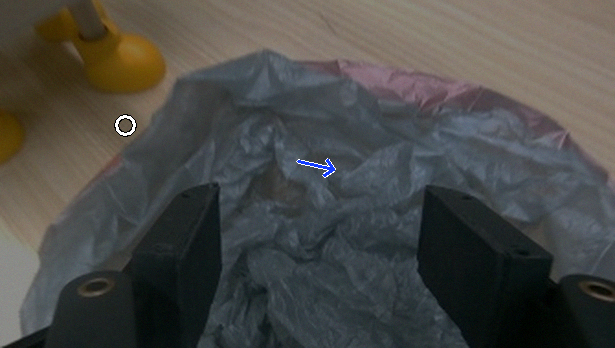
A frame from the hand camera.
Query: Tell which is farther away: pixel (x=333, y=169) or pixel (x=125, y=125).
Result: pixel (x=125, y=125)
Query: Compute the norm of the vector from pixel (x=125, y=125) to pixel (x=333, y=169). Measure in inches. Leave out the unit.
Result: 4.8
